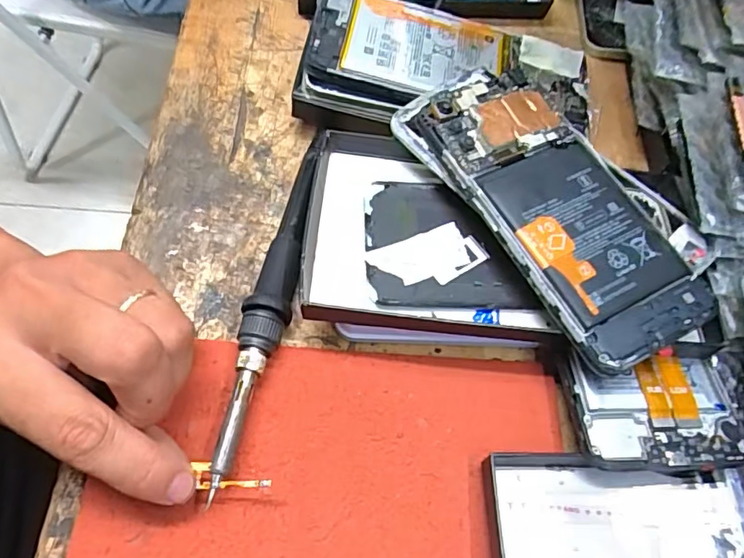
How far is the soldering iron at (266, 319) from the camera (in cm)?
24.9
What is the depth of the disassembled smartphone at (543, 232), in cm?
24.9
